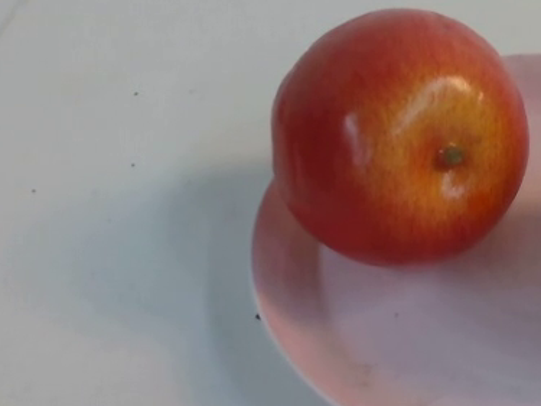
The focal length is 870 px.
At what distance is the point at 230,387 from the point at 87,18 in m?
0.26

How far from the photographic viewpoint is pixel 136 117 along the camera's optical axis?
15.37 inches

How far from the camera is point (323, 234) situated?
243mm

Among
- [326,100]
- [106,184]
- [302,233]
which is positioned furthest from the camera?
[106,184]

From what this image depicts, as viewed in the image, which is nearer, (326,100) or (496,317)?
(326,100)

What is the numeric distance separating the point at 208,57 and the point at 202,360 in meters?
0.18

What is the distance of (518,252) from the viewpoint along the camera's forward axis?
11.38 inches

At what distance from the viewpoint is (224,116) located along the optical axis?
1.245 feet

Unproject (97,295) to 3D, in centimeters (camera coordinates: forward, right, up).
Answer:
(31.3, -6.1, -3.3)

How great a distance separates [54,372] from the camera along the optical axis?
0.955 ft

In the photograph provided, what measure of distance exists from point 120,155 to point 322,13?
127 millimetres

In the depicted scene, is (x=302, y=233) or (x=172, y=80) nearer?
(x=302, y=233)

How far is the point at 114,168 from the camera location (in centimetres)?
36.6

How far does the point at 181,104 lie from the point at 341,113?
0.584 ft

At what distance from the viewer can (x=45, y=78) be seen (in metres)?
0.43

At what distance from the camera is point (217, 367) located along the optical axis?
0.917ft

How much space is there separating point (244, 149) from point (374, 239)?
13.7 centimetres

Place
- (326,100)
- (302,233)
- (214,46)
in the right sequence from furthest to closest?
(214,46) > (302,233) > (326,100)

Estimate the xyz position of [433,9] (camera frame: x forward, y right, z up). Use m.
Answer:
(0.412, 0.077, 0.091)

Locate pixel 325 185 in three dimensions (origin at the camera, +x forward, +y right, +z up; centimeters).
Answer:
(23.0, 1.4, 0.5)

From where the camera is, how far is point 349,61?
229 mm

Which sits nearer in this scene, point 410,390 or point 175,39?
point 410,390

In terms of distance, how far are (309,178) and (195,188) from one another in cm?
12.1
